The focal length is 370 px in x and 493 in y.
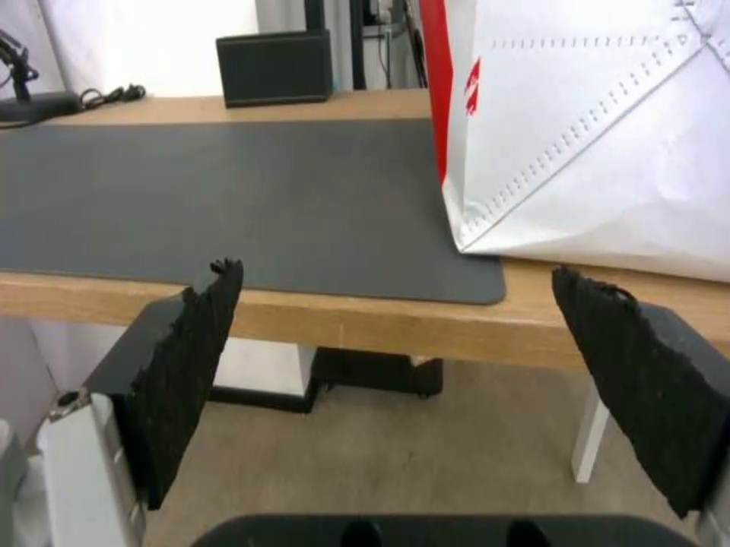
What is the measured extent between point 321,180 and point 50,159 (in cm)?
39.1

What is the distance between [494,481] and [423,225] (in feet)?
3.40

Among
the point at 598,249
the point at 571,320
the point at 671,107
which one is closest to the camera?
the point at 571,320

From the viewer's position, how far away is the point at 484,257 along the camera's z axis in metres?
0.24

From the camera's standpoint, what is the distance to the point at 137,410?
71mm

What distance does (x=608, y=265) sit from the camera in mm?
215

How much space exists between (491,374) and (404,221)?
1.25m

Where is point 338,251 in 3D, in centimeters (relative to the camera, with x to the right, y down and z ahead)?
(-2.0, -1.3, 26.4)

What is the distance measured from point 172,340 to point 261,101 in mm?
705

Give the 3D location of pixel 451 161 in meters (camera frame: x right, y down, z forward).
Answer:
(0.056, -0.056, 0.243)

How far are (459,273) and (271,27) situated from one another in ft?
2.69

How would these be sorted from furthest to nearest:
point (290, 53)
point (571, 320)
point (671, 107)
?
1. point (290, 53)
2. point (671, 107)
3. point (571, 320)

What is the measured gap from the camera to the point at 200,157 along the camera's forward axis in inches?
18.00

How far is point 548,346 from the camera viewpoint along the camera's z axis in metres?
0.20

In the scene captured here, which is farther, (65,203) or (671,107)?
(65,203)

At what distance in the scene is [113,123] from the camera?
65.9 centimetres

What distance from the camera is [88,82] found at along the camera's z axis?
944 mm

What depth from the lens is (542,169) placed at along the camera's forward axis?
0.677 feet

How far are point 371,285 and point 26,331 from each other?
1565 millimetres

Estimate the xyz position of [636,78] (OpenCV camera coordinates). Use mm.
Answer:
(131, -72, 178)

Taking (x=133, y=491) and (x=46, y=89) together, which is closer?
(x=133, y=491)

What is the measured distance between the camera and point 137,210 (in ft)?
1.11

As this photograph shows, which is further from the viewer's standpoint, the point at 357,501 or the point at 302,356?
the point at 302,356
